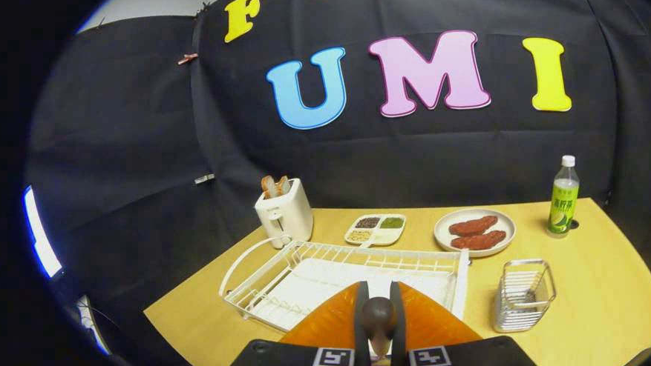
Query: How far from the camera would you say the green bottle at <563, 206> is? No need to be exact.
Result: 0.32 m.
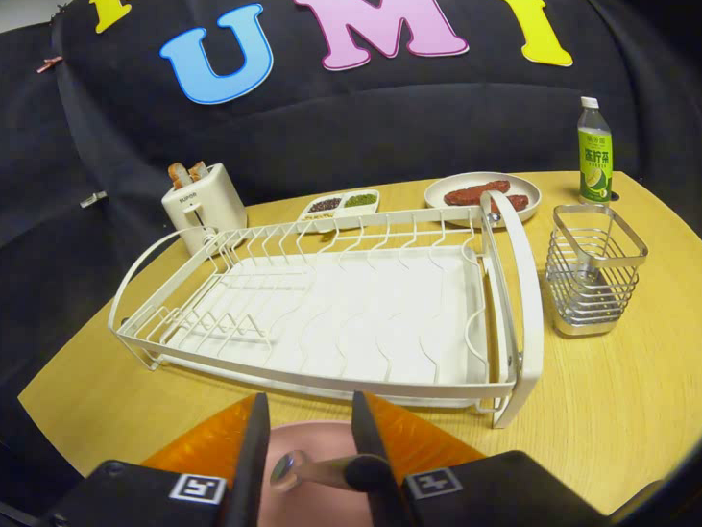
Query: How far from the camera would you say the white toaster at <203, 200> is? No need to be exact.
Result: 0.51 m.
